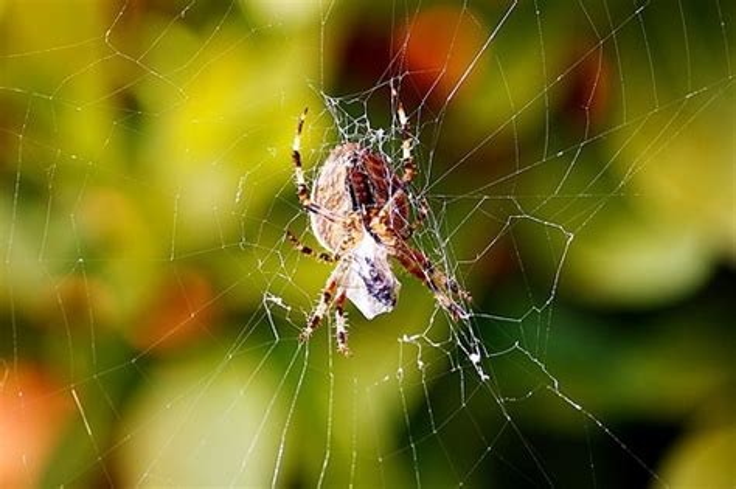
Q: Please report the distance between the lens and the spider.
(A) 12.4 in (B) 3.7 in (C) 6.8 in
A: (C)
